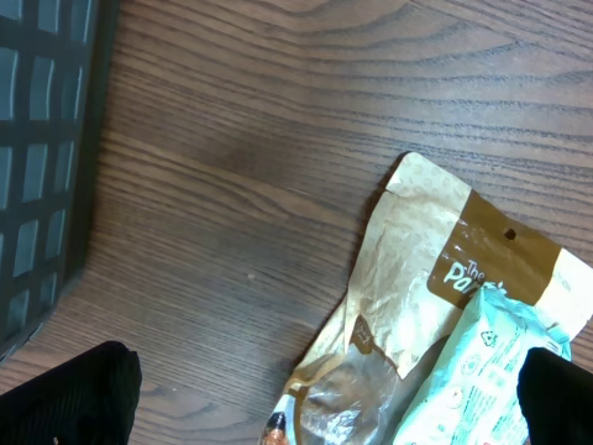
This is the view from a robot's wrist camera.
Between saying the shiny crinkled plastic wrapper at (x=444, y=247) is on the photo's right and saying it is on the photo's left, which is accurate, the first or the second? -> The first
From the wrist camera's view, on which side of the gripper, right or left, could another object sit while sharing the shiny crinkled plastic wrapper at (x=444, y=247)'s side? -> Right
If you slide a sheet of paper down over the printed photo from its top edge, which of the teal packet at (x=463, y=412) or the shiny crinkled plastic wrapper at (x=444, y=247) gets hidden first? -> The shiny crinkled plastic wrapper
